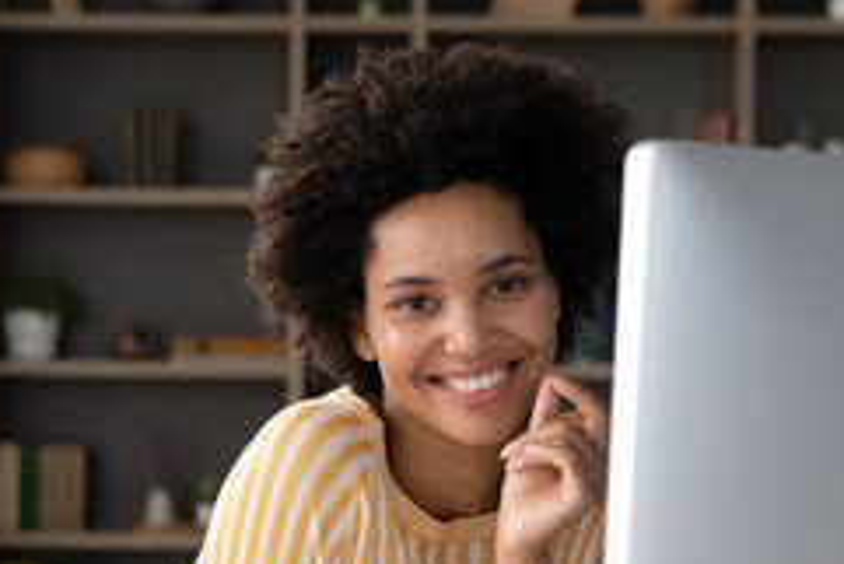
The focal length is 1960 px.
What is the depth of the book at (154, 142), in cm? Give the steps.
Opposite edges: (150, 107), (150, 186)
Real span ≈ 18.0 cm
Apparent span = 186 - 107 = 79 px
Distance = focal length * real span / apparent span = 1960 * 18.0 / 79 = 446.6 cm
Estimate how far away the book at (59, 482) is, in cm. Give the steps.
Opposite edges: (62, 442), (62, 532)
Real span ≈ 20.8 cm
Apparent span = 532 - 442 = 90 px
Distance = focal length * real span / apparent span = 1960 * 20.8 / 90 = 453.0 cm
